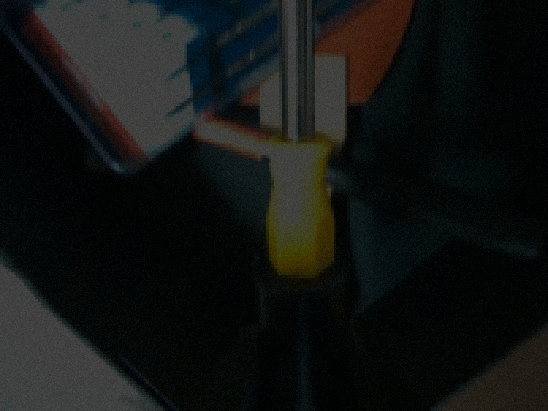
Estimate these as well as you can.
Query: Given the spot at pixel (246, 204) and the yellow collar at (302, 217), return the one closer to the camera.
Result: For the spot at pixel (246, 204) versus the yellow collar at (302, 217), closer to the camera is the yellow collar at (302, 217).
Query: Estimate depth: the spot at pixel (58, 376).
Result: Measured from the camera, the spot at pixel (58, 376) is 20.9 cm away.
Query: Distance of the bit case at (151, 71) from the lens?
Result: The camera is separated from the bit case at (151, 71) by 15.2 cm.
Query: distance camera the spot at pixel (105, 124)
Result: The spot at pixel (105, 124) is at a depth of 15.3 cm.
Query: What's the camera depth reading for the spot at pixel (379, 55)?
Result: Relative to the camera, the spot at pixel (379, 55) sits at a depth of 16.5 cm.
